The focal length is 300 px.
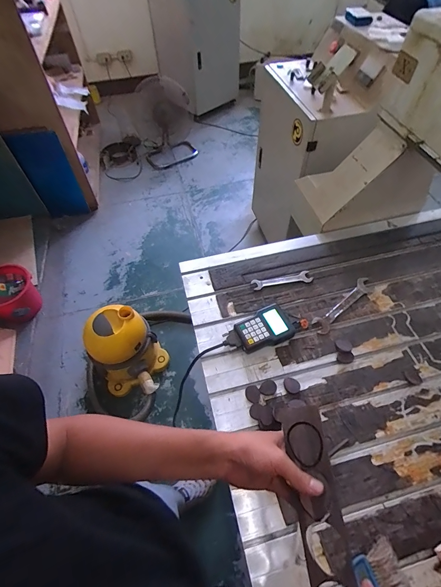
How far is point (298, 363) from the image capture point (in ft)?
2.639

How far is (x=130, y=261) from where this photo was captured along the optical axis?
2013 mm

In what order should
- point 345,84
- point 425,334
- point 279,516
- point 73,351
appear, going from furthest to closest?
point 73,351
point 345,84
point 425,334
point 279,516

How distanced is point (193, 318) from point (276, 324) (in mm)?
241

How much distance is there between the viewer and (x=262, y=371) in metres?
0.794

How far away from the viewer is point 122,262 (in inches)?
79.25

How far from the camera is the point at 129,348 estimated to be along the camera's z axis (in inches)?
51.63

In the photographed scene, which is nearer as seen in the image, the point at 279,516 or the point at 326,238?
the point at 279,516

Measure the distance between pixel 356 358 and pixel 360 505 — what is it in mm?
328

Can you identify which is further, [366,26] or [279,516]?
[366,26]

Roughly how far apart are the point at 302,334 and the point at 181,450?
549mm

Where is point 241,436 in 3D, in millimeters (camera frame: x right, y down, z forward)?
(26, 179, 378)

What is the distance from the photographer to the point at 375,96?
3.762ft

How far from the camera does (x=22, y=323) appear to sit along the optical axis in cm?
171.4

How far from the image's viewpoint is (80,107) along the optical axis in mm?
2197

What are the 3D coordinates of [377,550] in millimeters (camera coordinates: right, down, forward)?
(299, 490, 573)

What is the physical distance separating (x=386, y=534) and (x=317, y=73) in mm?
1416

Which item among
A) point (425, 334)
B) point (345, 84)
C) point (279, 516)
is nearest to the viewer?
point (279, 516)

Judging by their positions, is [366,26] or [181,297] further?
[181,297]

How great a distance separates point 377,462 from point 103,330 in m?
1.069

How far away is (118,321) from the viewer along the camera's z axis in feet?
4.276

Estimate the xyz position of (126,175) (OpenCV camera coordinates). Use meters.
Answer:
(-0.796, -1.001, 2.551)

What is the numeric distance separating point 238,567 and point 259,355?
93.7 cm
